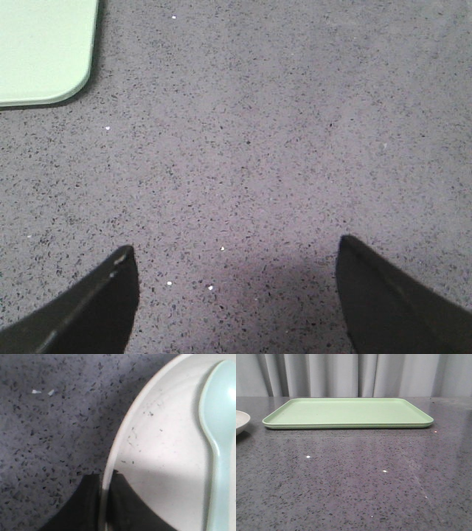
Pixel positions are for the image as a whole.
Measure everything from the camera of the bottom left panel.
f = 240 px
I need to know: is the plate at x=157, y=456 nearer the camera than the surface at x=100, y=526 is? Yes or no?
no

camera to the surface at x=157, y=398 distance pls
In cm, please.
Close to 14.8 centimetres.

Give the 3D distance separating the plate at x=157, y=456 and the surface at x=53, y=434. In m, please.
Straight line: 0.064 metres.

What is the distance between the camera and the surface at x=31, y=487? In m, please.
Somewhere near 0.134 metres.

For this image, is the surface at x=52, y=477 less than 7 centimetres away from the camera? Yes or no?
no

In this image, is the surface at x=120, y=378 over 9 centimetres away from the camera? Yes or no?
yes

